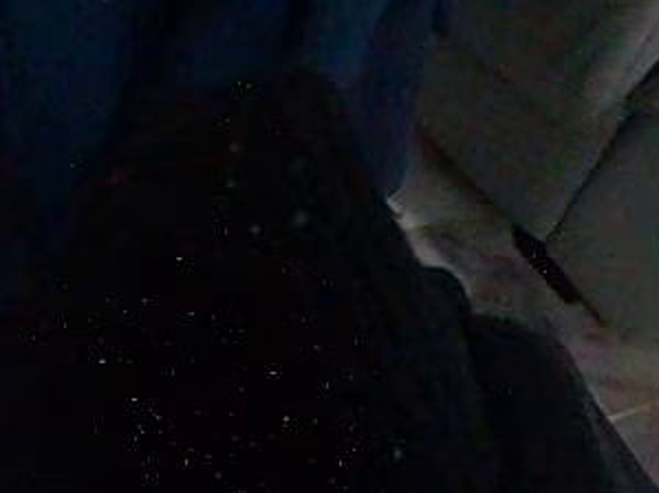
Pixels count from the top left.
> Could you estimate how far point [598, 432] is from the camera?
1) 3.0 cm 2) 6.5 cm 3) 14.2 cm 4) 31.2 cm
2) 6.5 cm
> What distance separates point [525, 150] from point [488, 469]?
1) 88.2 cm 2) 45.4 cm
1) 88.2 cm
> Depth to point [525, 150], please.
1) 609.9 cm 2) 91.2 cm 3) 323.8 cm 4) 171.9 cm
2) 91.2 cm
> Please report the distance between the lens and point [225, 265].
1) 3.7 cm 2) 6.3 cm
2) 6.3 cm
> Let me know the depth of point [488, 469].
1) 26.1 cm 2) 5.8 cm 3) 12.3 cm 4) 2.7 cm
2) 5.8 cm
